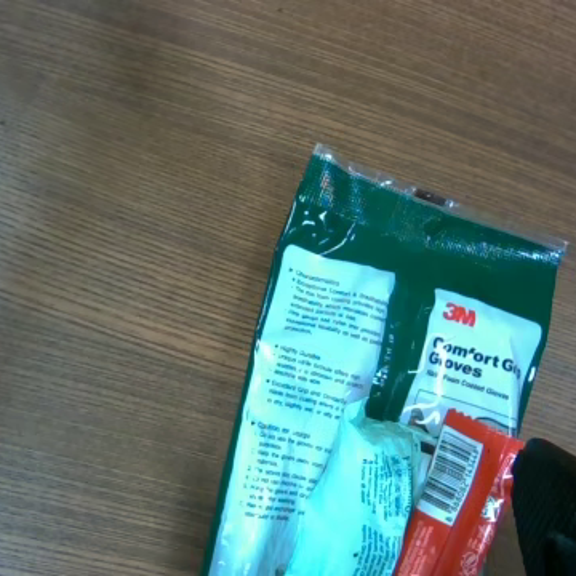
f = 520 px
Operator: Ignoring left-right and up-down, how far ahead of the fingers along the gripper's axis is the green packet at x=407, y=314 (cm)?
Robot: 13.1
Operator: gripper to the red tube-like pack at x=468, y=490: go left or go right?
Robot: right
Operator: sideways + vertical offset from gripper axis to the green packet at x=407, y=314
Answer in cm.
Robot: right: 7.3, down: 3.9
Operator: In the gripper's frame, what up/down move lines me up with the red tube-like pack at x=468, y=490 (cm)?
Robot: down: 7.5
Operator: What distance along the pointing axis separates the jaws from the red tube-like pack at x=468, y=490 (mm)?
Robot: 65
